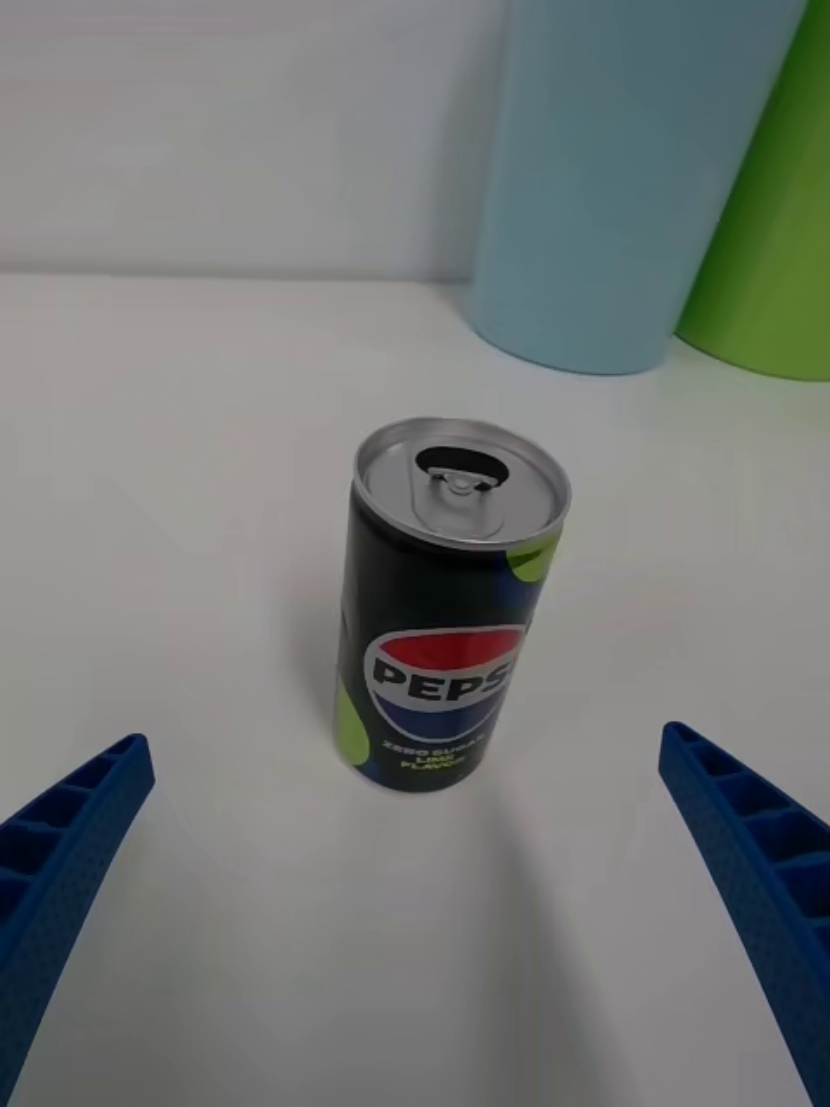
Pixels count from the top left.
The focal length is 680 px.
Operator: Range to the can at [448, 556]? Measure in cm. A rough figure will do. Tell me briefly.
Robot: The can at [448, 556] is at a depth of 14 centimetres.
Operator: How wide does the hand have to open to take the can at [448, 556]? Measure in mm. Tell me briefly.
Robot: For the can at [448, 556], the width is 47 millimetres.
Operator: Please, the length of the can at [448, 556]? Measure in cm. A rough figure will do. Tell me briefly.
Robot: The object referred to as the can at [448, 556] is roughly 11 centimetres long.
